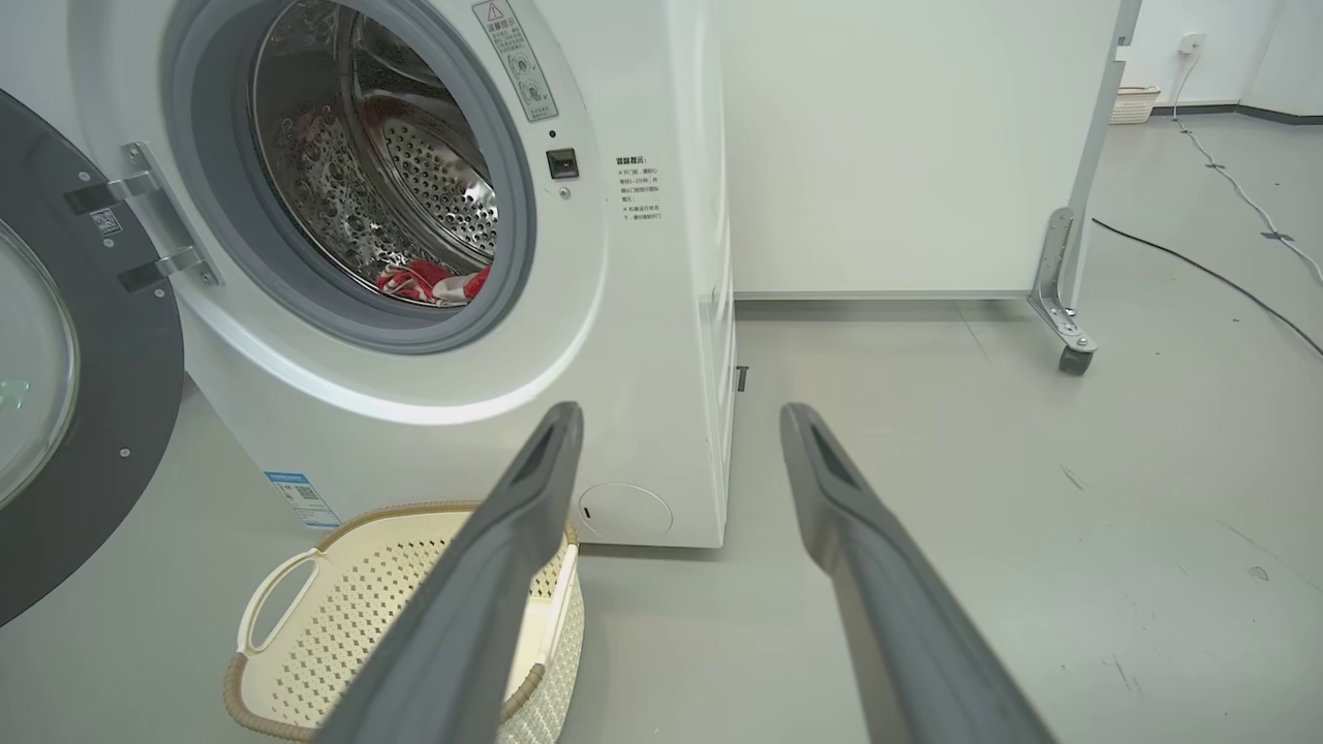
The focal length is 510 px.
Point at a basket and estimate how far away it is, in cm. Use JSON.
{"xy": [291, 670], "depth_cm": 44.2}
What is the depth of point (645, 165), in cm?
34.4
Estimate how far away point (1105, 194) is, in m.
1.39
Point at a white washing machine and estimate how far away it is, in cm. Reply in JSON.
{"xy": [360, 153], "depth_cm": 70.7}
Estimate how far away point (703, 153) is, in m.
0.39
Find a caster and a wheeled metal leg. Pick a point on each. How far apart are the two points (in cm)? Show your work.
Caster: pixel (1072, 365), depth ≈ 79.9 cm
Wheeled metal leg: pixel (1045, 296), depth ≈ 88.8 cm
Difference in the image plane ≈ 12.6 cm
Depth difference = 88.8 − 79.9 = 8.9 cm
Straight-line distance = √(difference in the image plane² + depth difference²) = √(12.6² + 8.9²) = 15.4 cm
